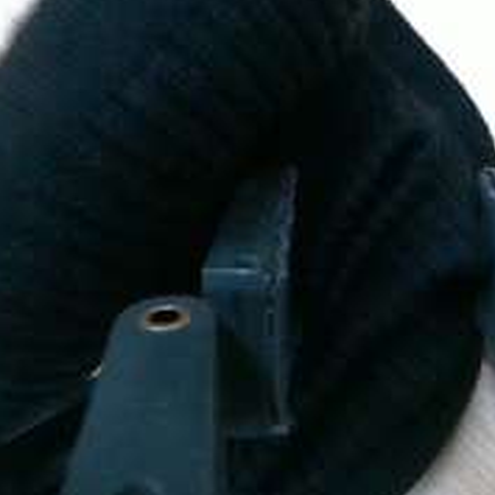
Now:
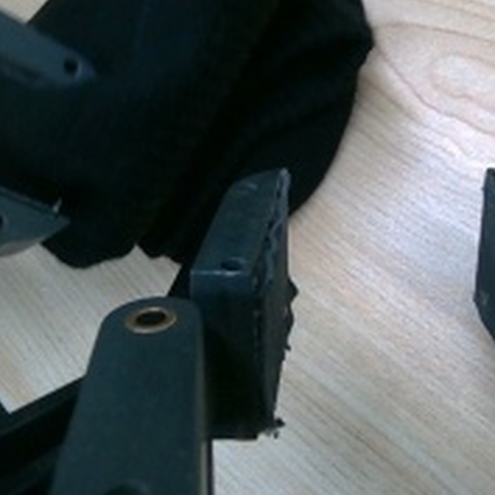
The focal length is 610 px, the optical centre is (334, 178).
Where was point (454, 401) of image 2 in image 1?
out of view
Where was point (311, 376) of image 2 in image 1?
out of view
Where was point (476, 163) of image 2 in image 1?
out of view
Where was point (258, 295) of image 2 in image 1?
on the gripper
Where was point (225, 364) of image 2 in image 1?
on the gripper
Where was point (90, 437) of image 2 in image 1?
on the gripper
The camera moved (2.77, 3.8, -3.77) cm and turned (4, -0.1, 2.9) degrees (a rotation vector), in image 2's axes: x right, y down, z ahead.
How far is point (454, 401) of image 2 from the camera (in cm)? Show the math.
Same point in image 1: out of view, so can't triangulate
Estimated depth ~ 11.8 cm
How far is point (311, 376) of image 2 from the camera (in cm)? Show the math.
Same point in image 1: out of view, so can't triangulate
Estimated depth ~ 12.9 cm
